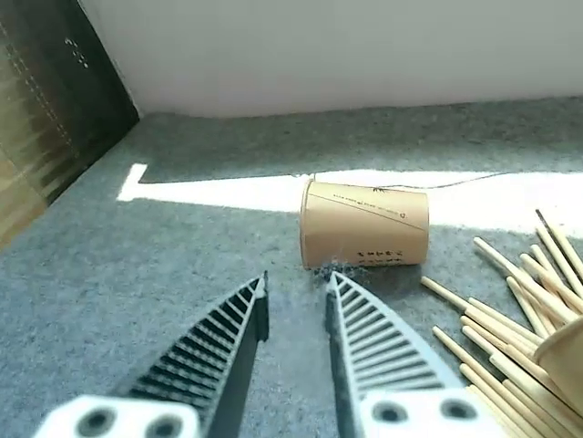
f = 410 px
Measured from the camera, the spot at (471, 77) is 449 mm away.
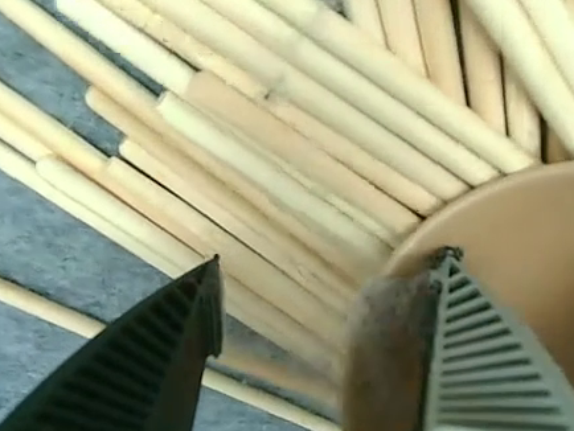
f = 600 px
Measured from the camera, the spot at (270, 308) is 158 mm away.
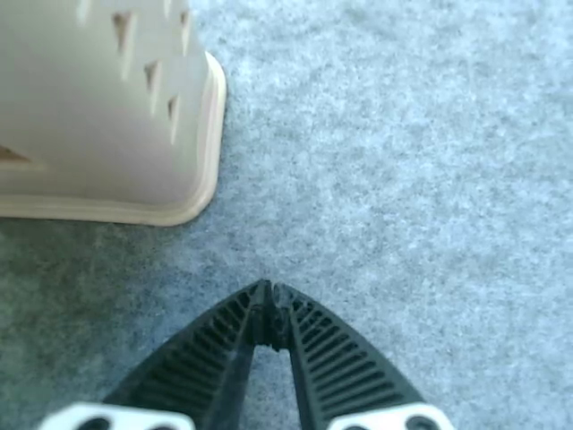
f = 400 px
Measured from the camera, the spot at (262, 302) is 108 mm away.
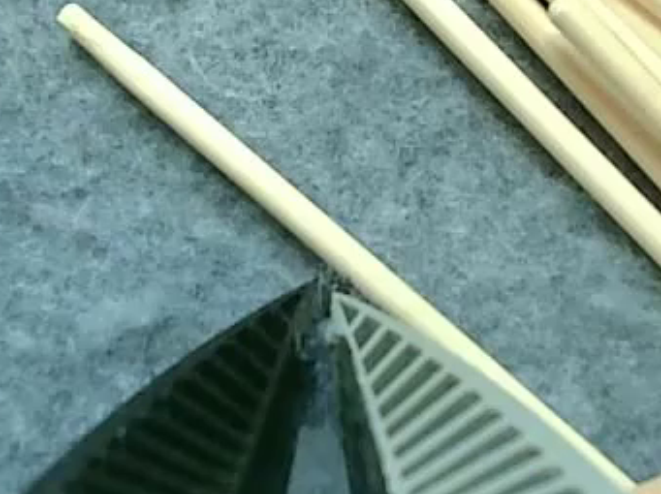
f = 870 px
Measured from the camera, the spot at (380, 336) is 117 mm away.
